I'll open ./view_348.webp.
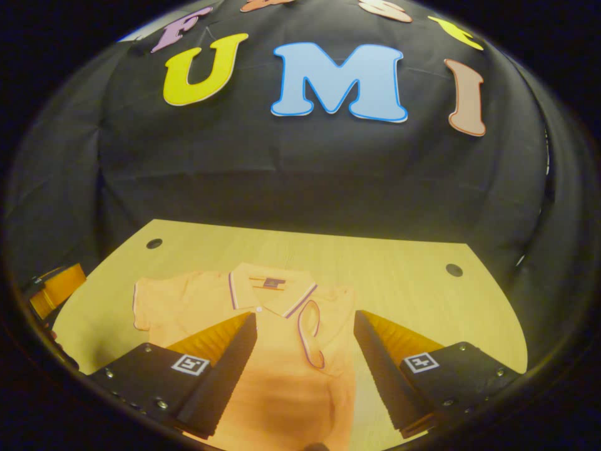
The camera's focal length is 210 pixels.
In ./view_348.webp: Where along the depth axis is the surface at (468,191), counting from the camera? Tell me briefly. About 44.1 cm.
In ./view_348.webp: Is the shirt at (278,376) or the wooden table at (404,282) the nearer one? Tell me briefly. The shirt is nearer.
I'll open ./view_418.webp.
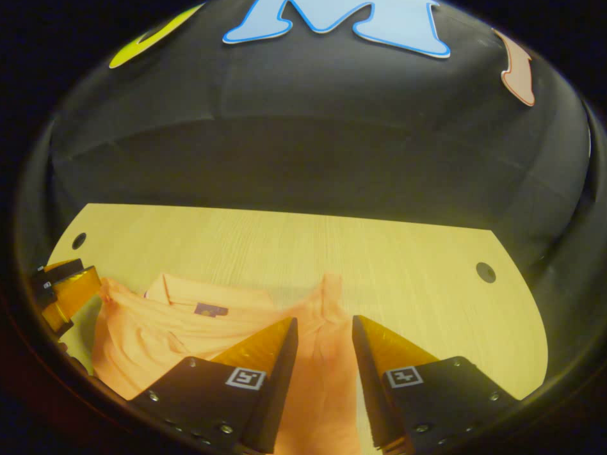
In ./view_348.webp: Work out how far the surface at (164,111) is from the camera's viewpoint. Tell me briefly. The camera is 43.8 cm from the surface at (164,111).
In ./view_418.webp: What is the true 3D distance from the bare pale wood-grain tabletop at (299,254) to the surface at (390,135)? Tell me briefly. 24.5 cm or so.
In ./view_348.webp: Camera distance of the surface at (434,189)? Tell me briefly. Roughly 46.4 cm.
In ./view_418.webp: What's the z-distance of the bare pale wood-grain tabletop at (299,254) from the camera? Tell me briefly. 28.0 cm, roughly.
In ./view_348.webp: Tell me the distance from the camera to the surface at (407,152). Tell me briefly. It's roughly 43.4 cm from the lens.
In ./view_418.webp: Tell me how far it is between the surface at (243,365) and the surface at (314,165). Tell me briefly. ~30.5 cm
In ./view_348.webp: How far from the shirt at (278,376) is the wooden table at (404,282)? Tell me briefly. Estimated: 32.2 cm.
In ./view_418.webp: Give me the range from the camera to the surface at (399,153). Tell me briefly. I'd say 28.3 cm.
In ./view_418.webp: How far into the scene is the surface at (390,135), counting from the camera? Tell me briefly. That's 26.6 cm.
